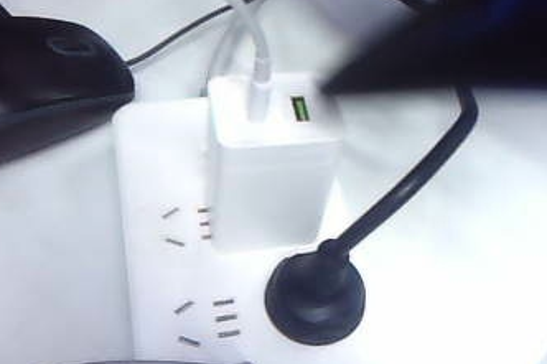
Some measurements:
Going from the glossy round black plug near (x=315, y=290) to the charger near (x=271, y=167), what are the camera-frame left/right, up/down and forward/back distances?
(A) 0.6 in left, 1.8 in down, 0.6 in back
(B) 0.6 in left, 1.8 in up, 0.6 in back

B

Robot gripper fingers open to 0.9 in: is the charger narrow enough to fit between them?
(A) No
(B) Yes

A

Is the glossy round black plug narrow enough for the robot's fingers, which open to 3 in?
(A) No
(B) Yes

B

